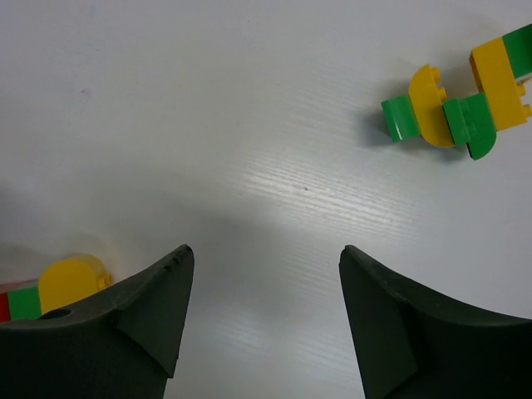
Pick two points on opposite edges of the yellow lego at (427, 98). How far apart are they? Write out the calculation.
True span ≈ 5.9 cm
Endpoints: (419, 70), (443, 147)
Apparent span = √((443 − 419)² + (147 − 70)²) = 81 px
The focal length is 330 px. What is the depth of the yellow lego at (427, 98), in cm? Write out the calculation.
Depth = focal length × true span / apparent span = 330 × 5.9 / 81 = 24.0 cm
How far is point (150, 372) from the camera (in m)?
0.094
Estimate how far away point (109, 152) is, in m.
0.267
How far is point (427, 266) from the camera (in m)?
0.281
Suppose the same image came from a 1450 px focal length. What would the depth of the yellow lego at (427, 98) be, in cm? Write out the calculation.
Depth = focal length × true span / apparent span = 1450 × 5.9 / 81 = 105.6 cm
